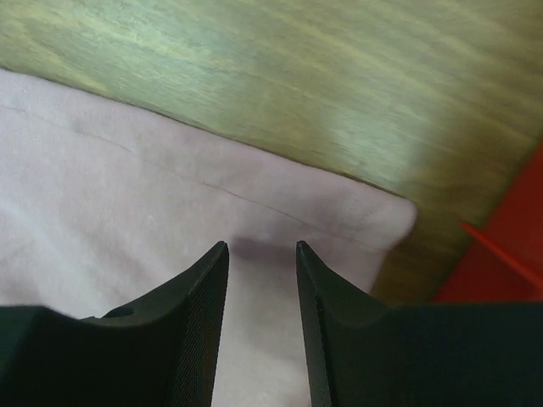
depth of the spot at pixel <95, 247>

Roughly 6.5 inches.

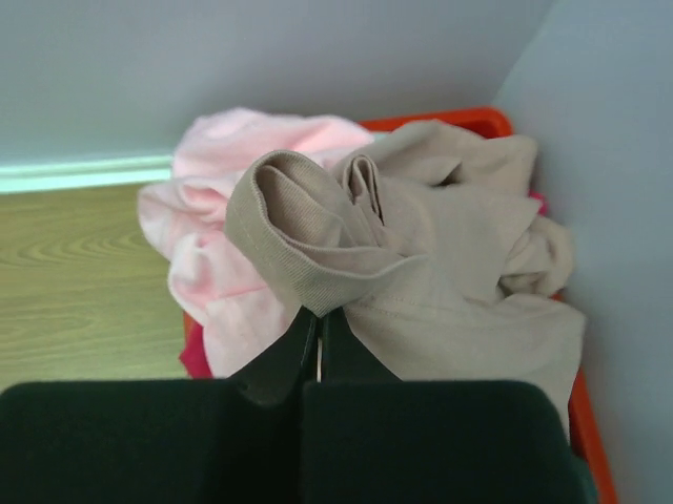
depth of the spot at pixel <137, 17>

Roughly 10.4 inches.

